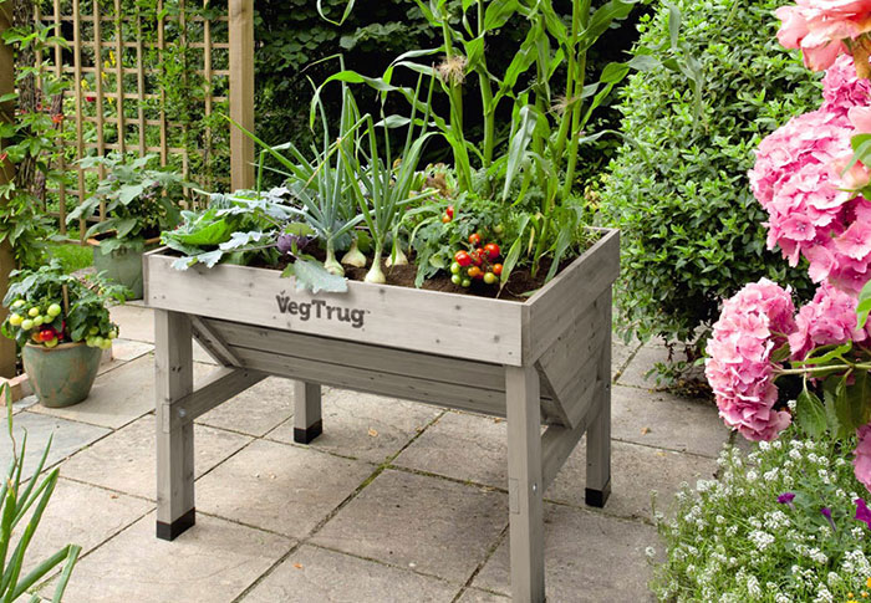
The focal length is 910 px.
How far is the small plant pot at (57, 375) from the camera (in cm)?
318.0
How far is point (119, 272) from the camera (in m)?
4.438
